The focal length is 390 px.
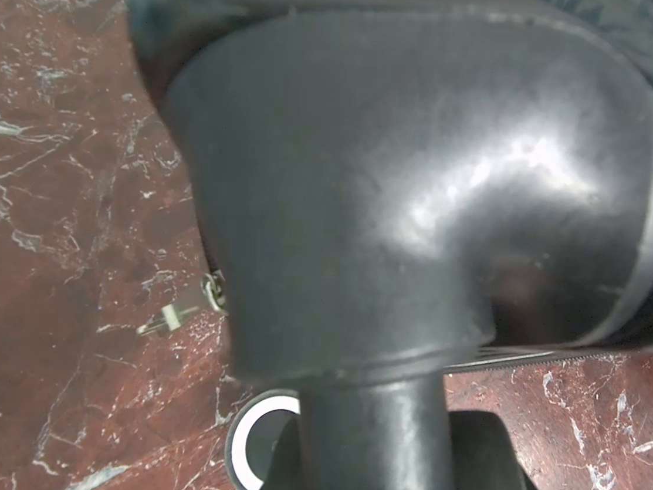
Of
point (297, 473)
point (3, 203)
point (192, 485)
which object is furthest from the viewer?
point (3, 203)

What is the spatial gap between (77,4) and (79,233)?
15.7 centimetres

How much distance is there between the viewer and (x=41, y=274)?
273 millimetres

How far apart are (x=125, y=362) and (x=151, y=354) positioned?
0.57 inches

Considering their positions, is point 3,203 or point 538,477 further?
point 3,203

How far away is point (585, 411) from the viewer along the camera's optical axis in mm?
263

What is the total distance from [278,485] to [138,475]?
0.727ft

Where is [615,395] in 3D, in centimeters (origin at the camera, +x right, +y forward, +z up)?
(22.2, 26.6, -10.9)

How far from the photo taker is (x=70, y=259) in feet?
0.904

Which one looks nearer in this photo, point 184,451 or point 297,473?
point 297,473

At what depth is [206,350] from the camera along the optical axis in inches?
10.48

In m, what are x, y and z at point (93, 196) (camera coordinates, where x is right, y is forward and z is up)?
(-0.146, 0.285, 0.029)

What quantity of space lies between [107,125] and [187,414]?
0.610 ft

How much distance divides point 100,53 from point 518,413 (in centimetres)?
37.8

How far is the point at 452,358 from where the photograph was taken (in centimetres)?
5.7

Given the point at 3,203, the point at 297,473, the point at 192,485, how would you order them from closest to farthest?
the point at 297,473, the point at 192,485, the point at 3,203

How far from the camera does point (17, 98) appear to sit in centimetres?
29.7

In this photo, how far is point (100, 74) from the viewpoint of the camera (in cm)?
30.3

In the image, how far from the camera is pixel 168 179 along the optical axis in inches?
11.38

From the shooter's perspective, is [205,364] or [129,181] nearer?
[205,364]

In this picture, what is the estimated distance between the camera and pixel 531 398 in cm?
26.4

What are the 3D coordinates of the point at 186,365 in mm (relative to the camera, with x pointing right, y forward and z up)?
(-84, 264, -71)

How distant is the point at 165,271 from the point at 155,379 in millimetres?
62
